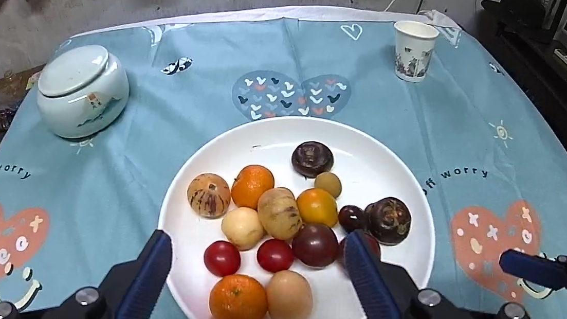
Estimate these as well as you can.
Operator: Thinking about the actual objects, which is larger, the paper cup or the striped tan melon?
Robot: The paper cup.
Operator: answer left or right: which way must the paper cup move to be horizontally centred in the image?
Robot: Left.
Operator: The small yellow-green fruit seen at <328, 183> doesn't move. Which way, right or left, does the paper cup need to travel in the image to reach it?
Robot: Left.
